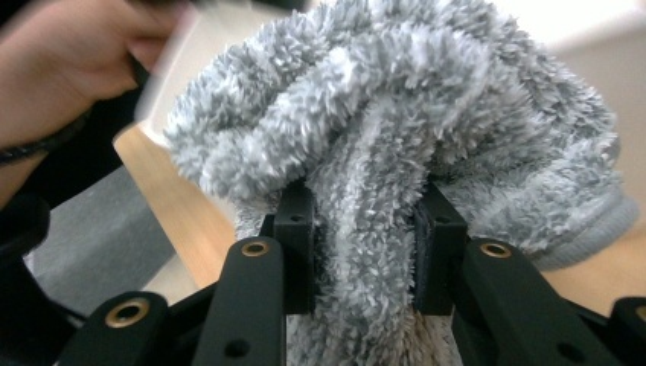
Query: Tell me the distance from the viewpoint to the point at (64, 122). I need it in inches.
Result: 10.3 in
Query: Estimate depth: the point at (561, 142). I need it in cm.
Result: 9.2 cm
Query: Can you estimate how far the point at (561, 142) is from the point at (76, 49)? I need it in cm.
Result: 28.3 cm
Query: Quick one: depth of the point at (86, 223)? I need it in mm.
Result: 1388 mm
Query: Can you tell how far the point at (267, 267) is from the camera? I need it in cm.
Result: 6.5 cm
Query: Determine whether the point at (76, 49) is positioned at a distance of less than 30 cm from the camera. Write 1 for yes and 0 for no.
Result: 1
